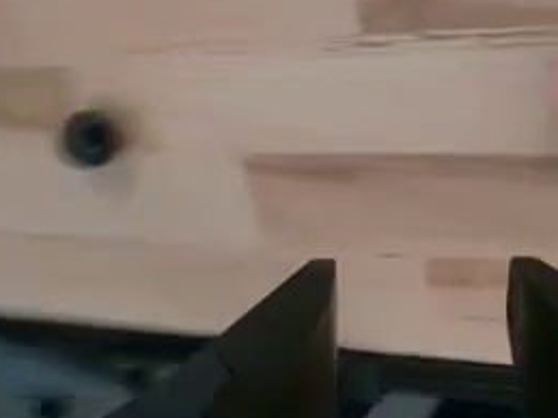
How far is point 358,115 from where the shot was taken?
0.250 metres

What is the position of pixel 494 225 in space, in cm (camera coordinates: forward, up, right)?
(25.1, -0.6, 8.0)

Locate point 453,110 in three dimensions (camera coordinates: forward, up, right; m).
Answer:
(0.235, 0.034, 0.060)

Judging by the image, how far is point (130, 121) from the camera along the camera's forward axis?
0.293 meters

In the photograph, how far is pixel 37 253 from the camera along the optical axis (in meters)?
0.358

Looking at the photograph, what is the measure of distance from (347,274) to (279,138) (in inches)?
2.52

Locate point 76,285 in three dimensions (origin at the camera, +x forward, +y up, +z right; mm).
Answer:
(359, -37, -97)

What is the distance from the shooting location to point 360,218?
0.895 ft

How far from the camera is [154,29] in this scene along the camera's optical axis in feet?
0.872

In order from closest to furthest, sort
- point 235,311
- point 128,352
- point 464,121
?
point 464,121 < point 235,311 < point 128,352

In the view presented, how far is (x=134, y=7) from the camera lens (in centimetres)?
26.5

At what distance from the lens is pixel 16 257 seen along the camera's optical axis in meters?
0.367

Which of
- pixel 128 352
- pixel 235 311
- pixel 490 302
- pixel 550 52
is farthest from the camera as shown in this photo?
pixel 128 352

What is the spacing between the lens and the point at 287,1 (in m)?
0.239

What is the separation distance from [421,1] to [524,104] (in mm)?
48

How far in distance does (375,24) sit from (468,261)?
0.318 ft

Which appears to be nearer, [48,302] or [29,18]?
[29,18]

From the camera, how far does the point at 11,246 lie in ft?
1.194

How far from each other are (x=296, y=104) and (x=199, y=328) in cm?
13.2

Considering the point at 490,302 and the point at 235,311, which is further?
the point at 235,311

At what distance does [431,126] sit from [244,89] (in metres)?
0.072

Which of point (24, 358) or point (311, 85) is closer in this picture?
point (311, 85)

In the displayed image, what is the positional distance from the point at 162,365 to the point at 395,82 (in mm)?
199
